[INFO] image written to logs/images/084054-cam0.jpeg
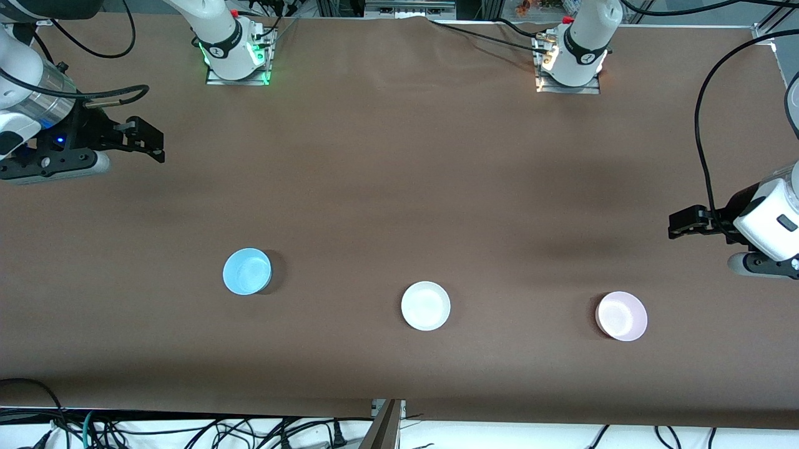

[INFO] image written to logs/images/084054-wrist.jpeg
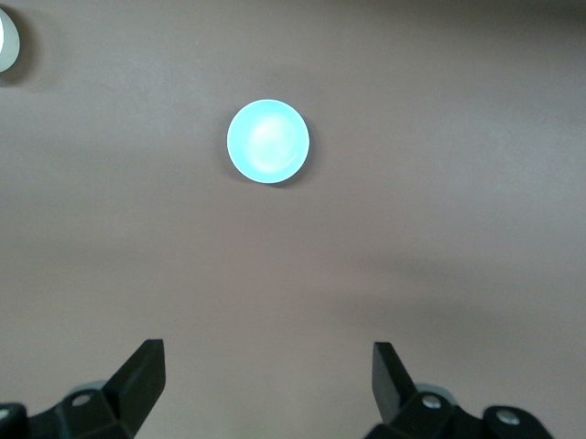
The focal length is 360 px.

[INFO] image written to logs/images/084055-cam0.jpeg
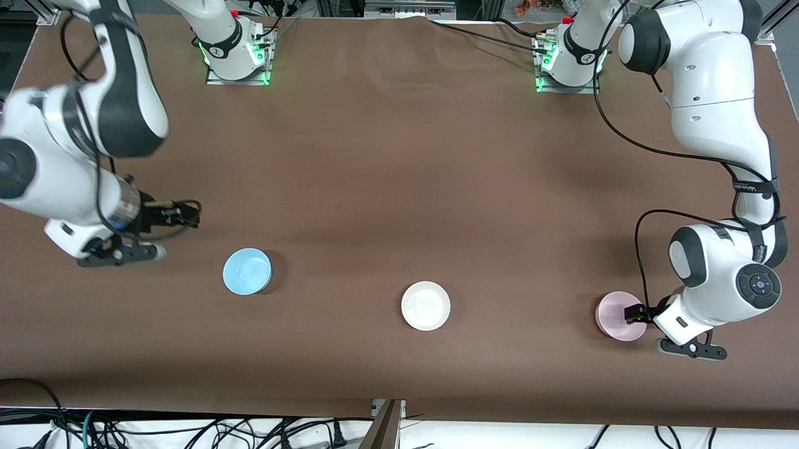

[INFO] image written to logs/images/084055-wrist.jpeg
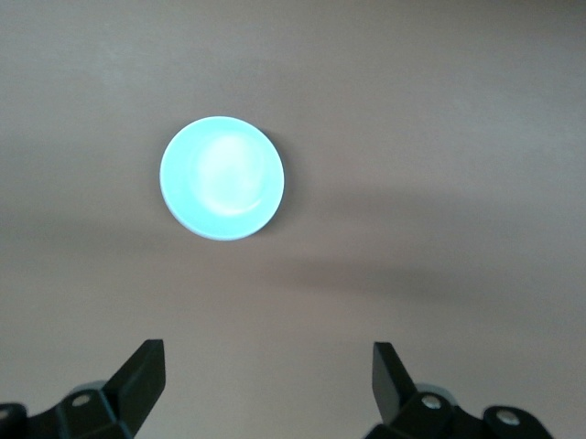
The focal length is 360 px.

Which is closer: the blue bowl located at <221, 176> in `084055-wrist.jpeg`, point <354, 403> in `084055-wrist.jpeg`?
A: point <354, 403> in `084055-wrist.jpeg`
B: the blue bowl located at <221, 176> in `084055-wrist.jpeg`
B
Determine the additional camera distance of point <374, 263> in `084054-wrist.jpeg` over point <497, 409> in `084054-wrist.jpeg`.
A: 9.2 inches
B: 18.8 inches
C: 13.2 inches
B
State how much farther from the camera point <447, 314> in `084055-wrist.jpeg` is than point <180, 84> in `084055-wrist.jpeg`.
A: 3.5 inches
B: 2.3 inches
B
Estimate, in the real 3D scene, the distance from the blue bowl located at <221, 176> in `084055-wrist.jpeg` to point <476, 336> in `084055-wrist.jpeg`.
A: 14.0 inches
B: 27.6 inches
A
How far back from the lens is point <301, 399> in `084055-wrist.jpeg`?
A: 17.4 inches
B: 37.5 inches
A
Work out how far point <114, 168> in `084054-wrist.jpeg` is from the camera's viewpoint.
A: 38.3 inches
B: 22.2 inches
B
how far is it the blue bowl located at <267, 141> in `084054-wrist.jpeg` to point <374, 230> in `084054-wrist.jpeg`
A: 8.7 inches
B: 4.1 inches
A
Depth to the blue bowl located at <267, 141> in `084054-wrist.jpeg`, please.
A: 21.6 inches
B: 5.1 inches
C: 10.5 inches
A
